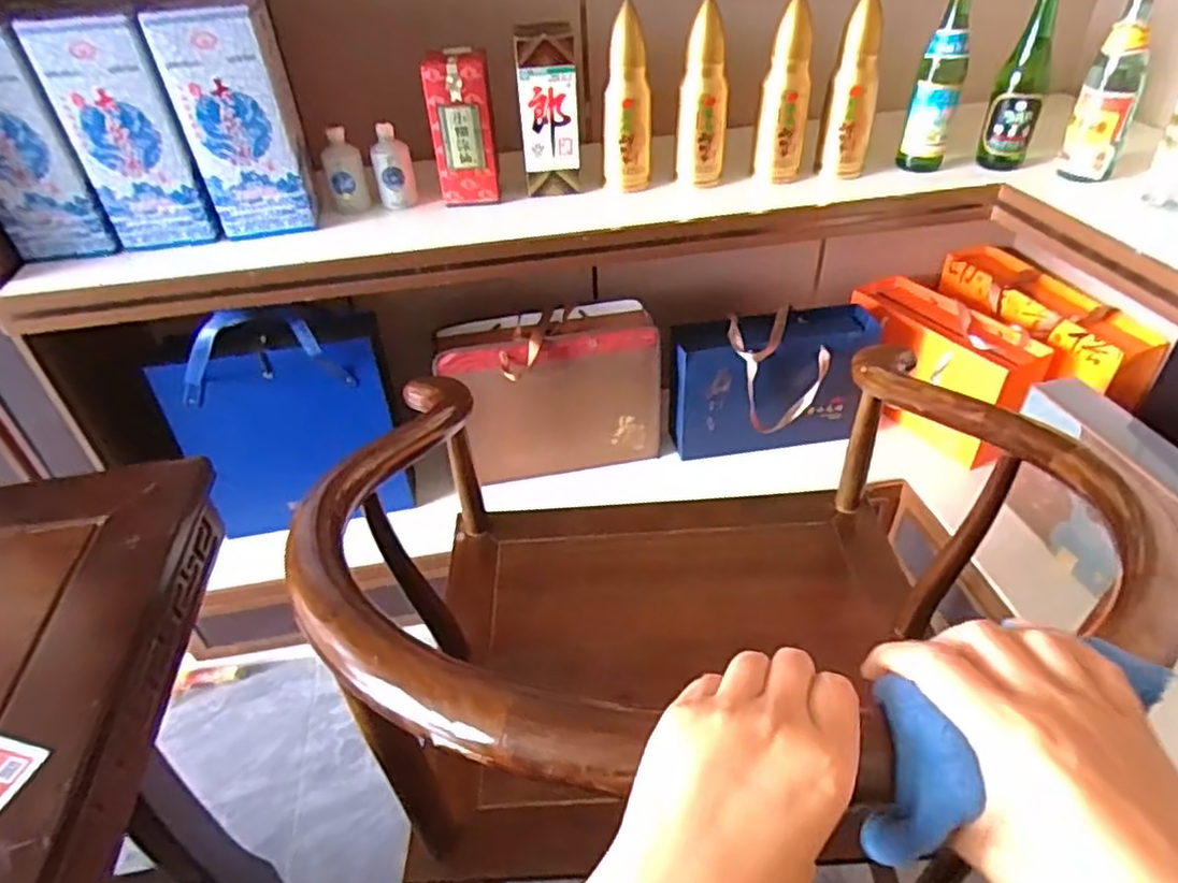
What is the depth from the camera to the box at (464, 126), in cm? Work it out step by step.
Edges: (450, 47), (469, 205)
Physical size across the line of sight ≈ 22.5 cm
Apparent size = √((469 - 450)² + (205 - 47)²) = 159 px
Focal length ≈ 700 px
Depth = focal length · physical size / apparent size = 700 · 22.5 / 159 = 99.1 cm
